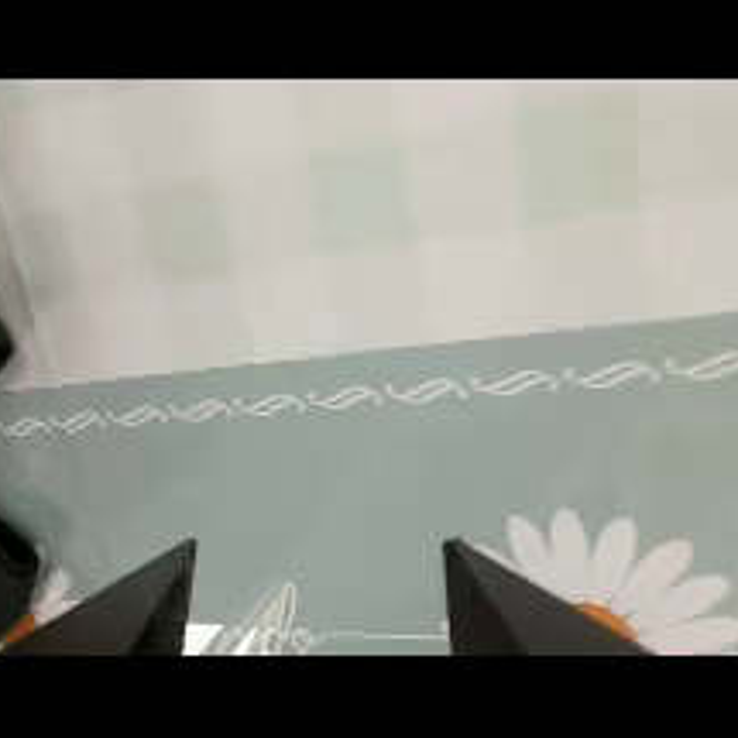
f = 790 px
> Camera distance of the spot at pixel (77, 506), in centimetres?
39.2 centimetres.
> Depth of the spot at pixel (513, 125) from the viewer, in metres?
0.290 metres.
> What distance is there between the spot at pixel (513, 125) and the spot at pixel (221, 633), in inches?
10.6 inches.
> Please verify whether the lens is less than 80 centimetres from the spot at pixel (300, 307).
Yes.
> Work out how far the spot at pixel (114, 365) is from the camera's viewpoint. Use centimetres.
36.3 centimetres.
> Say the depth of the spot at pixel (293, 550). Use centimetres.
36.1 centimetres.
